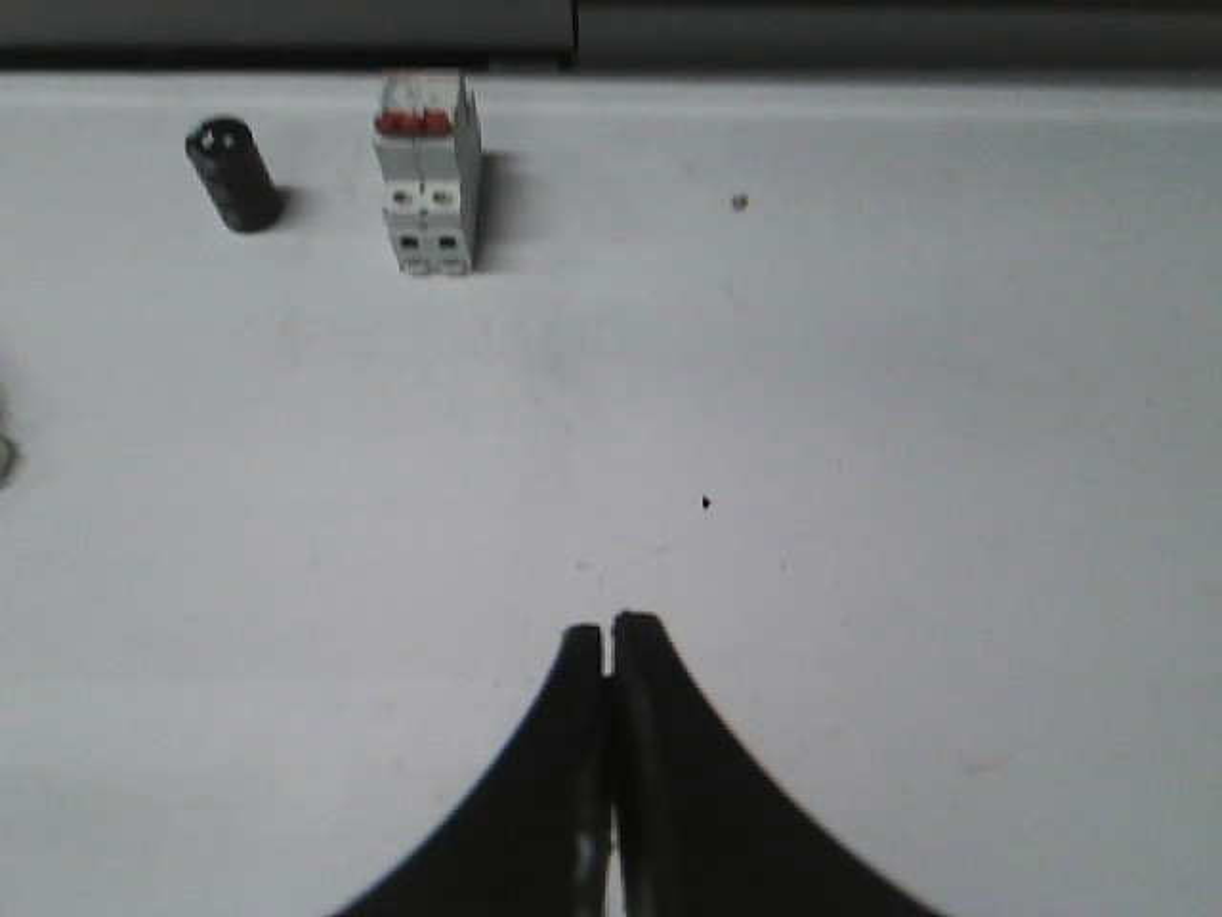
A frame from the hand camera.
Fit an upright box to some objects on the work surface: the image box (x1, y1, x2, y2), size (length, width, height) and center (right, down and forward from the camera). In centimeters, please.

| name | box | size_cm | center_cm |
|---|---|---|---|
| gray terminal block | [374, 71, 481, 275] | [6.1, 3.9, 7.6] | [-8.2, -12.8, 43.4] |

